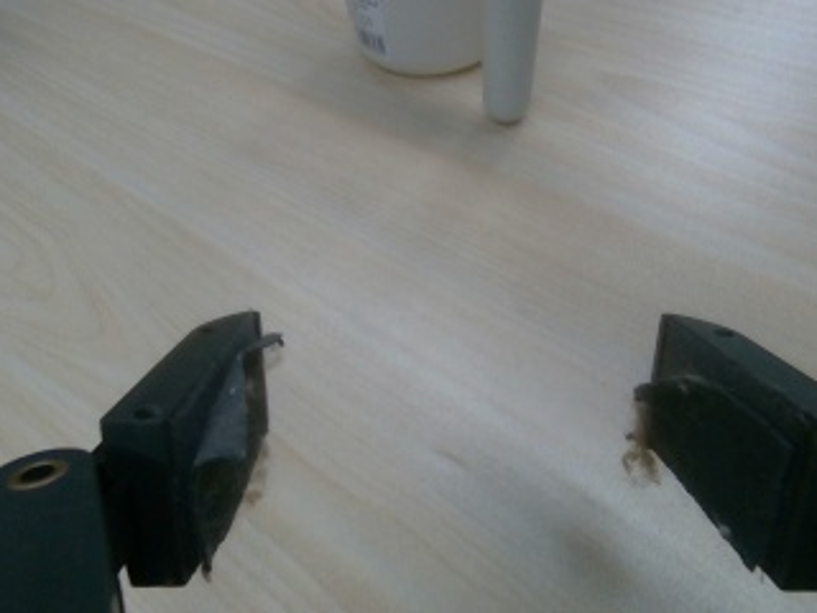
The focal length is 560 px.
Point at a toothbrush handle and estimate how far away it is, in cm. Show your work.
Location: (506, 62)
Edges: (483, 61), (532, 61)
Apparent span = 532 - 483 = 49 px
True span ≈ 1.6 cm
Distance from the camera = focal length · true span / apparent span = 560 · 1.6 / 49 = 18.3 cm
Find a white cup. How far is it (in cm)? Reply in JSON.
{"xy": [422, 37], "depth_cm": 21.3}
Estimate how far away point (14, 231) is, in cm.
21.6
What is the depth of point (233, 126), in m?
0.23
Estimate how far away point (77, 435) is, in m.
0.16
